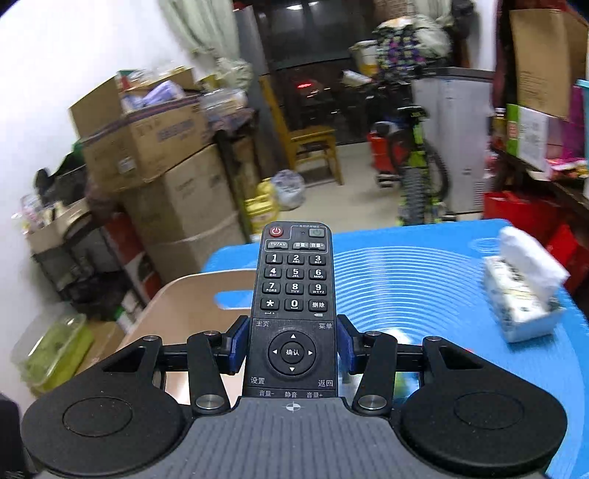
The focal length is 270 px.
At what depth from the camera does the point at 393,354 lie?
0.080 meters

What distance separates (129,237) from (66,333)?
18.08 inches

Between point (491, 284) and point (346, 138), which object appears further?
point (346, 138)

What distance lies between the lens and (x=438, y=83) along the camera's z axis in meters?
1.092

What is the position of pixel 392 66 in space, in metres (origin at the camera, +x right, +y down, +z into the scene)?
(0.710, -1.373, 1.505)

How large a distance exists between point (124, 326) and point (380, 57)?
2.276 meters

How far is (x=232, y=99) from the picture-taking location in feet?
4.118

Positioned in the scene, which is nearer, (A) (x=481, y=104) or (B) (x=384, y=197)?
(A) (x=481, y=104)

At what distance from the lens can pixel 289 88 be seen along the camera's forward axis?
257.7 cm

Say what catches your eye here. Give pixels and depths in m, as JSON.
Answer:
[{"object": "remote control", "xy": [292, 294], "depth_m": 0.128}, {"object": "bicycle", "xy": [420, 172], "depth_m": 0.681}, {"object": "tabletop", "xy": [423, 272], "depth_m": 0.418}, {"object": "tissue pack", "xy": [522, 299], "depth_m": 0.254}]

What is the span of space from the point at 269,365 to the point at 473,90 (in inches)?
58.87

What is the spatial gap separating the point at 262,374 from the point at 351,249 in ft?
1.423

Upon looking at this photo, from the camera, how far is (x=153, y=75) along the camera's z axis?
120.2 cm

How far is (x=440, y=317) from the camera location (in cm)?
33.7

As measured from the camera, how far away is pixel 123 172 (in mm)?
718

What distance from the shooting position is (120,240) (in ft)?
3.035

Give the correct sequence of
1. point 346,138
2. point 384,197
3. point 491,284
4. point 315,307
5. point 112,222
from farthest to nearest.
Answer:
point 346,138 → point 384,197 → point 112,222 → point 491,284 → point 315,307

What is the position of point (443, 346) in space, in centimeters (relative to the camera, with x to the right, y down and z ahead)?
(5.1, 2.9, 8.0)
